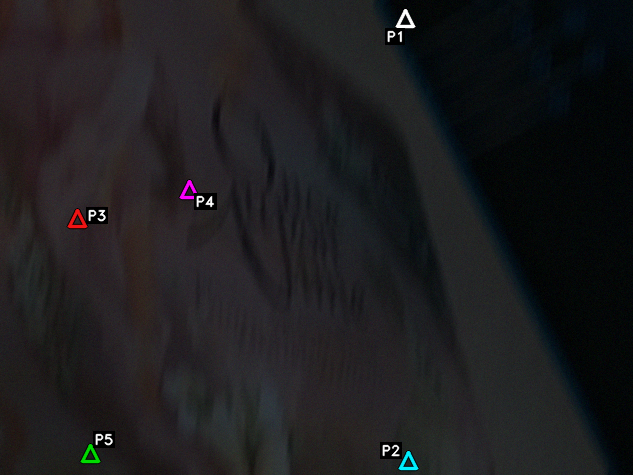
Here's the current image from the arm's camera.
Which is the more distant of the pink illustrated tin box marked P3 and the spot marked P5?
The pink illustrated tin box marked P3

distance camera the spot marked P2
Around 199mm

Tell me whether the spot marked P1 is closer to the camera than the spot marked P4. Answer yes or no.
No

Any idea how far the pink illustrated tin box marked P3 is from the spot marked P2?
Around 114mm

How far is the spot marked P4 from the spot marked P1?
Around 634mm

